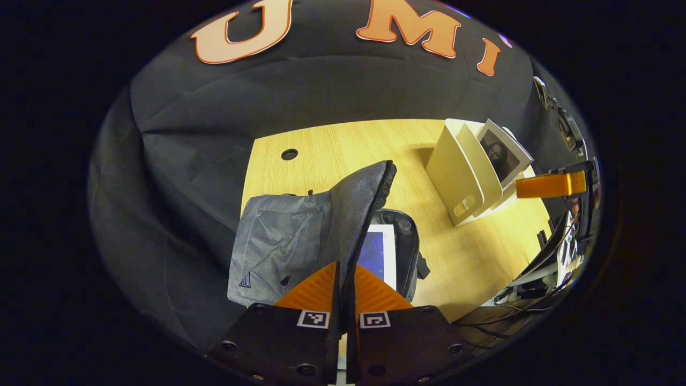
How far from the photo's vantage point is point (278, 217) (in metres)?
0.356

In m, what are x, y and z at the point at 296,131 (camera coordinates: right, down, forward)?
(-0.171, -0.269, 0.574)

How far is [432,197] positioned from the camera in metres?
0.425

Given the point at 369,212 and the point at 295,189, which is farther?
the point at 295,189

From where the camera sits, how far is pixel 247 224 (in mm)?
339

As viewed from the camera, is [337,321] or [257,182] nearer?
[337,321]

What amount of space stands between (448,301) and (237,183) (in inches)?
29.61

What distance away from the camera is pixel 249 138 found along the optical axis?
52.8 centimetres

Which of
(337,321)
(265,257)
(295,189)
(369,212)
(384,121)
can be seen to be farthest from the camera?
(384,121)

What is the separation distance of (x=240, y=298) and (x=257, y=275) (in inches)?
2.82

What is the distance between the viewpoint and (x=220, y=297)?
32.8 cm

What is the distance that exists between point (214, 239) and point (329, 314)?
24.75 inches

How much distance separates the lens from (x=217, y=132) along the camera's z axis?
1.427 ft

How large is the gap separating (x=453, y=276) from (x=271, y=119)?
739 millimetres

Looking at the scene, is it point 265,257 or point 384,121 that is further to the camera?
point 384,121

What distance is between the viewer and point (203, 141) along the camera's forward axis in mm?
431

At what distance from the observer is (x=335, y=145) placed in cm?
53.1

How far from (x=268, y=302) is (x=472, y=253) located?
0.485 meters

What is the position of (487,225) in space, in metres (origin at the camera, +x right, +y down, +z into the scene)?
(0.428, 0.099, 0.366)

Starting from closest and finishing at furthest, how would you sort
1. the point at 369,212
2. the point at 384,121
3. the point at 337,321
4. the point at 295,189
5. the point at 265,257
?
the point at 337,321, the point at 369,212, the point at 265,257, the point at 295,189, the point at 384,121

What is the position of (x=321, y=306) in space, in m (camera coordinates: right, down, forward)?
(-0.012, 0.069, 0.075)

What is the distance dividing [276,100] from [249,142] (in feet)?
0.718

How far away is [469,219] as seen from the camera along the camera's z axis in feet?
1.124
